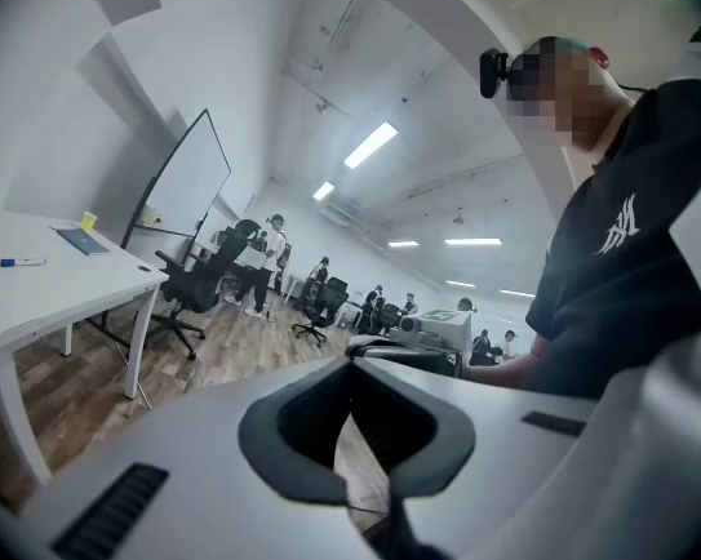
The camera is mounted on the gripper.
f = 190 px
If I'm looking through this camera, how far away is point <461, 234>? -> 4.27 m
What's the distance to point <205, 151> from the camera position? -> 1.15 m
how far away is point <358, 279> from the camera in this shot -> 5.26 m
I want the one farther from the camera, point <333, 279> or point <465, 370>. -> point <333, 279>
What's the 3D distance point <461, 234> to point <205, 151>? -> 4.97 m
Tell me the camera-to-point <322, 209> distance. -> 5.12 m
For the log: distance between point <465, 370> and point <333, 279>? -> 2.98 m
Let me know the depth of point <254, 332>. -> 2.41 m
